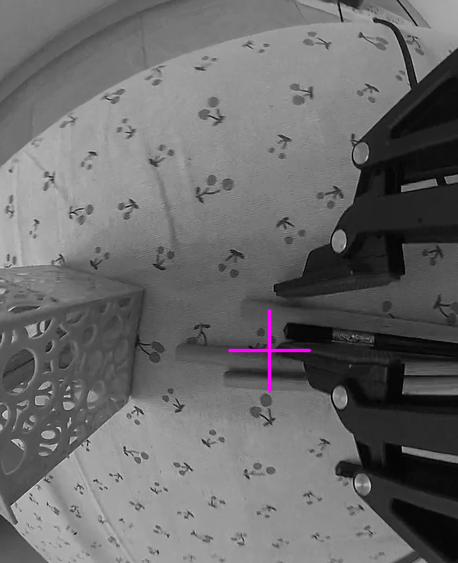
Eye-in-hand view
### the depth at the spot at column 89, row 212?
Roughly 0.145 m

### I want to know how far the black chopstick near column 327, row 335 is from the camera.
Roughly 0.120 m

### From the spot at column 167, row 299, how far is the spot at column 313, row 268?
Roughly 0.073 m

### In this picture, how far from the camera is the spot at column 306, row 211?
Roughly 0.123 m

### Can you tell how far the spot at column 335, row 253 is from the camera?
Roughly 0.084 m

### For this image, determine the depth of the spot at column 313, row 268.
Roughly 0.098 m

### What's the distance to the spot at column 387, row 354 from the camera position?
Roughly 0.070 m

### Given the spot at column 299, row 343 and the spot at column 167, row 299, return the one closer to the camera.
The spot at column 299, row 343

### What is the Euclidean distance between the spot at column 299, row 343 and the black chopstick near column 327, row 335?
Roughly 0.020 m

